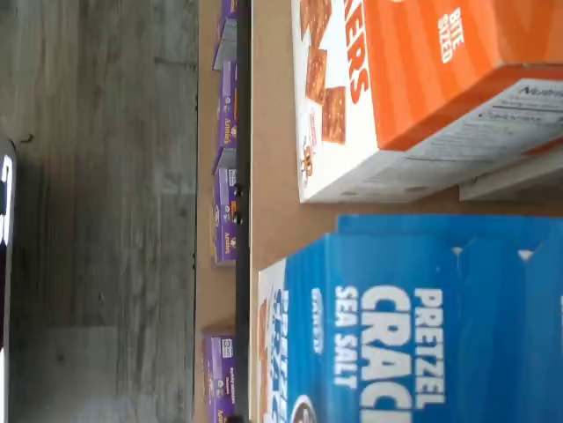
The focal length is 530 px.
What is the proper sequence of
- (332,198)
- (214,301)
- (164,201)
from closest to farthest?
1. (332,198)
2. (214,301)
3. (164,201)

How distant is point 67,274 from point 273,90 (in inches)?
30.95

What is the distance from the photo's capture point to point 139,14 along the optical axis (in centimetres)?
110.1

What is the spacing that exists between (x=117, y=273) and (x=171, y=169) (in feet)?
0.751

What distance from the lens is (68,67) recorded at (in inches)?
41.44

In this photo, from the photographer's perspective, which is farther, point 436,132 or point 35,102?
point 35,102

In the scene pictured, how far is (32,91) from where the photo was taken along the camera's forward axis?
1030 mm

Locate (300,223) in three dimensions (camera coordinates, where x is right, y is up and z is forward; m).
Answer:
(0.007, -0.001, 0.337)

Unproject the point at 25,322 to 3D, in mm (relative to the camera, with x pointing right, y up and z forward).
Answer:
(-478, -182, 968)

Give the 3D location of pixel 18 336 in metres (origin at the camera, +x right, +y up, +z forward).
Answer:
(-0.486, -0.207, 0.962)

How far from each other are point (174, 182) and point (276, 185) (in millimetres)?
763

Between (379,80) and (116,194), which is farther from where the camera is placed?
(116,194)

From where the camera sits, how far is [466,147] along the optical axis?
20.9 cm

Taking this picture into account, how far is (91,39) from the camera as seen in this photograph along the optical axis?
3.516 feet

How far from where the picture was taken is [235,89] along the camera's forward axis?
0.822 m

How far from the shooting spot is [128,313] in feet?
3.310

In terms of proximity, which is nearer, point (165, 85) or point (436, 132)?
point (436, 132)

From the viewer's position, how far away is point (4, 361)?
0.703 m

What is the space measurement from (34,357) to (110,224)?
272 mm

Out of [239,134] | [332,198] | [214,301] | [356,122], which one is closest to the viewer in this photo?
[356,122]

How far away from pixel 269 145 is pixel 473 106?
0.190 meters

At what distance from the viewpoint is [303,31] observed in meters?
0.318

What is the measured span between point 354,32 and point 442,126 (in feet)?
0.234
